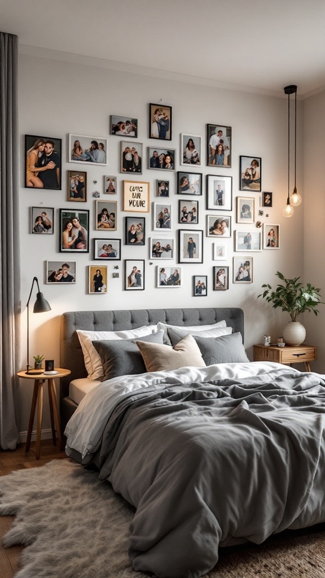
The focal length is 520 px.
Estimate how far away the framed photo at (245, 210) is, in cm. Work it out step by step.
Edges: (245, 197), (245, 223)
Actual size ≈ 27.7 cm
Size in pixels = 223 - 197 = 26 px
Distance = focal length * actual size / size in pixels = 520 * 27.7 / 26 = 554.0 cm
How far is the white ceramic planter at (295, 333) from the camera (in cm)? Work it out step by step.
Edges: (294, 321), (294, 346)
Actual size ≈ 24.9 cm
Size in pixels = 346 - 321 = 25 px
Distance = focal length * actual size / size in pixels = 520 * 24.9 / 25 = 517.9 cm
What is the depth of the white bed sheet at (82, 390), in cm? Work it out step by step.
Edges: (75, 403), (99, 381)
Actual size ≈ 26.5 cm
Size in pixels = sqrt((99 - 75)^2 + (403 - 381)^2) = 33 px
Distance = focal length * actual size / size in pixels = 520 * 26.5 / 33 = 417.6 cm
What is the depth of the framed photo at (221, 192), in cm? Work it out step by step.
Edges: (219, 175), (219, 209)
Actual size ≈ 34.9 cm
Size in pixels = 209 - 175 = 34 px
Distance = focal length * actual size / size in pixels = 520 * 34.9 / 34 = 533.8 cm
